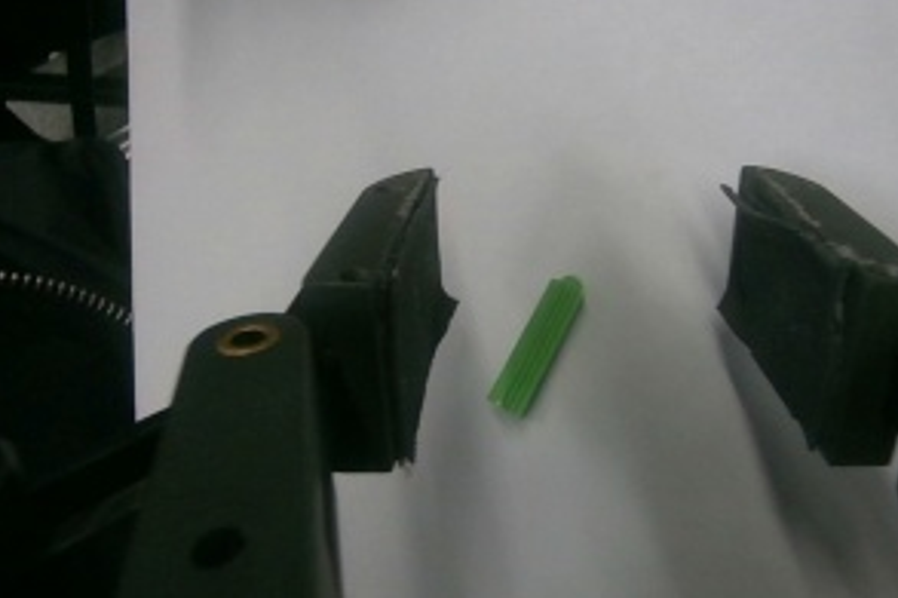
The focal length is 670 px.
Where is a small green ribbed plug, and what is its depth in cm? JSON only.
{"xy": [519, 381], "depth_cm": 10.9}
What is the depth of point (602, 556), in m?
0.099
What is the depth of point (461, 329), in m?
0.123
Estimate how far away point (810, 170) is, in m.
0.114
